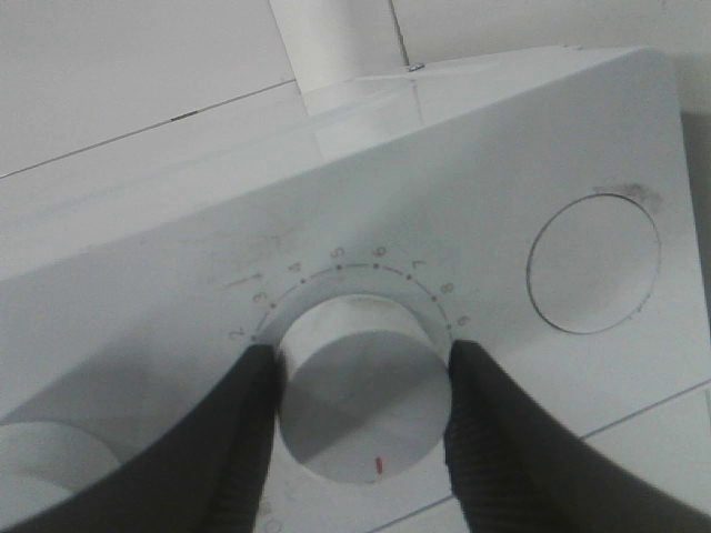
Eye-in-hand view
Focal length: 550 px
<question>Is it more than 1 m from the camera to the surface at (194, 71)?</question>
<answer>No</answer>
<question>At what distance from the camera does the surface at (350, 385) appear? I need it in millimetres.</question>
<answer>109</answer>
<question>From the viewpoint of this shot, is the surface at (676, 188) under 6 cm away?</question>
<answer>No</answer>
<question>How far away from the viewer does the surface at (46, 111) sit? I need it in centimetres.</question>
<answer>62.2</answer>
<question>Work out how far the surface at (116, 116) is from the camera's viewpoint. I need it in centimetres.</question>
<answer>63.7</answer>
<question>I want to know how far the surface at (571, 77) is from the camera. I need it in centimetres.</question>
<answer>12.1</answer>
